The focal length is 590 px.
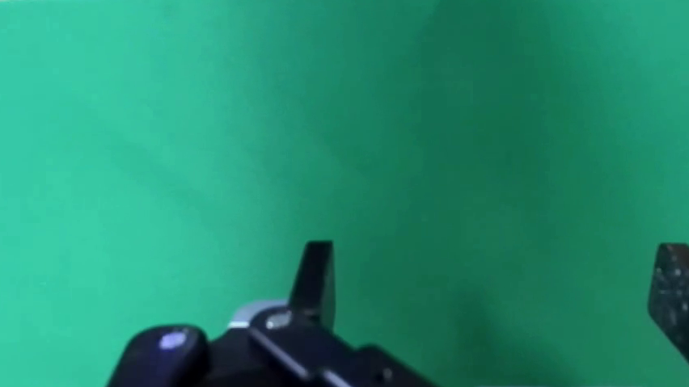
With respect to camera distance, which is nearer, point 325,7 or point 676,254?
point 676,254

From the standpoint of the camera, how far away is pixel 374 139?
13.49 inches

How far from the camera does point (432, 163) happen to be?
338 millimetres

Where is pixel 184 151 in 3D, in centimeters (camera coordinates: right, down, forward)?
(-8.9, -2.4, 34.0)

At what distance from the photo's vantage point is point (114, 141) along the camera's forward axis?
13.47 inches

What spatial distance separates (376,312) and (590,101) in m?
0.182

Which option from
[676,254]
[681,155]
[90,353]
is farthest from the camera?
[681,155]

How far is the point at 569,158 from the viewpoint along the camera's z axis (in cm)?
33.9

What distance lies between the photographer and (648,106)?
35.0cm

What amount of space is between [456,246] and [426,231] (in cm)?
1.8

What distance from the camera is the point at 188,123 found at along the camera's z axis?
0.346 metres

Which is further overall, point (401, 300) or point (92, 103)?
point (92, 103)

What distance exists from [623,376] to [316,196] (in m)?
0.188

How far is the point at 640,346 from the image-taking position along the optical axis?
304 millimetres

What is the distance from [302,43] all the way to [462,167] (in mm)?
124

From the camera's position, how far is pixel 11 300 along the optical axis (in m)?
0.313

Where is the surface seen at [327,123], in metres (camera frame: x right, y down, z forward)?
(-0.010, -0.041, 0.346)

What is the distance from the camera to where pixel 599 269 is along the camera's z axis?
0.317 m

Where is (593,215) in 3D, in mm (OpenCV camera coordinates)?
(141, 12, 327)

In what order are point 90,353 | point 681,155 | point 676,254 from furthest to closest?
point 681,155 > point 90,353 > point 676,254

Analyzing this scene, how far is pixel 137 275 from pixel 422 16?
0.226 metres

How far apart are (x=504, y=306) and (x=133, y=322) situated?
192 millimetres

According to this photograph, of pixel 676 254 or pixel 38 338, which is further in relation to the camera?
pixel 38 338
